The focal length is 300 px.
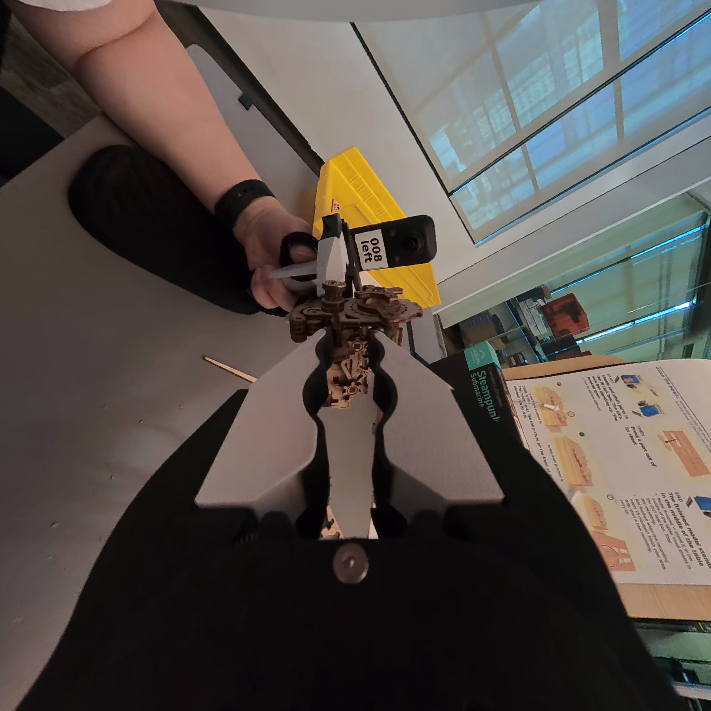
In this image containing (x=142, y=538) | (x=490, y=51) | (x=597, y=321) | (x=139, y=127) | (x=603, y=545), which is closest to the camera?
(x=142, y=538)

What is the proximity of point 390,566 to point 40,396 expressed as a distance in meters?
0.24

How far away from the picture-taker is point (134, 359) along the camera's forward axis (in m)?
0.23

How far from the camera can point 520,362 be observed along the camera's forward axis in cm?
414.2

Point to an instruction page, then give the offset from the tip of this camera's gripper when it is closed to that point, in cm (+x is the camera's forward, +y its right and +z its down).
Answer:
(615, 461), offset (26.5, 36.6, 16.2)

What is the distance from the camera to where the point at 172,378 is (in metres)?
0.25

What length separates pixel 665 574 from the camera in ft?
1.14

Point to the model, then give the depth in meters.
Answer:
[354, 311], 0.156 meters

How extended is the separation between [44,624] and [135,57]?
1.368 ft

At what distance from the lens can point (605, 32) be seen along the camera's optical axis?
81.40 inches

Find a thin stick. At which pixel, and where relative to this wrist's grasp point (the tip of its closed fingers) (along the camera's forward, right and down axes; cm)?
[227, 367], offset (13.2, -12.1, 2.5)

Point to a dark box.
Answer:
(481, 396)

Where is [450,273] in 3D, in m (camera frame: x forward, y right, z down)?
(3.672, 1.169, -1.005)

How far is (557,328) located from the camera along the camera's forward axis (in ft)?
12.21

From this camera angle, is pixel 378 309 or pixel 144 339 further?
pixel 144 339

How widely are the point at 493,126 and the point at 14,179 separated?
3229mm

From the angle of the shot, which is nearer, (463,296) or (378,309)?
(378,309)

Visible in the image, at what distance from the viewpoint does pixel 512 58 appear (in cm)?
215.9

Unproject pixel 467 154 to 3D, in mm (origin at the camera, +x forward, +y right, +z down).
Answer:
(2667, 1001, -1799)

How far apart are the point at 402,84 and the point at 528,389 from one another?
2739 millimetres

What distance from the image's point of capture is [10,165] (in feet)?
1.00
